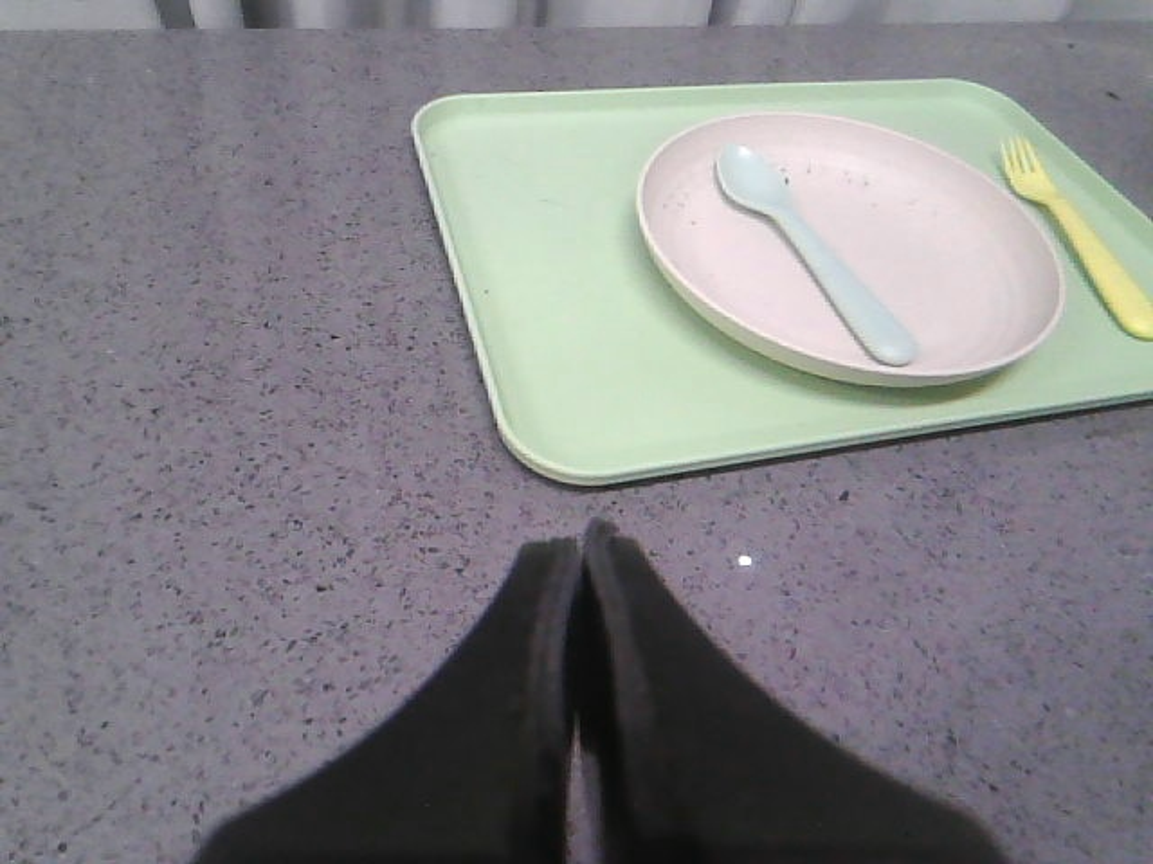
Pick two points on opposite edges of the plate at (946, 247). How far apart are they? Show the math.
True span: about 19.4 cm
Edges: (639, 181), (1058, 320)
Apparent span = sqrt((1058 - 639)^2 + (320 - 181)^2) = 441 px
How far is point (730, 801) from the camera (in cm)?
6.3
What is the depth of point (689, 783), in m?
0.065
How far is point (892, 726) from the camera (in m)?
0.279
